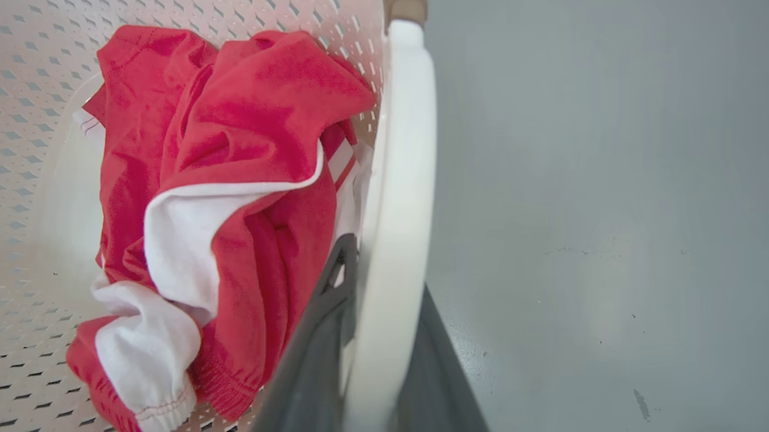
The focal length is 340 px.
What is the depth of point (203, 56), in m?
0.176
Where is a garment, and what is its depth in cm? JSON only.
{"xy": [222, 126], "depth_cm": 11.4}
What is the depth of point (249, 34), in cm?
15.7
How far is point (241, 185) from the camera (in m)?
0.106
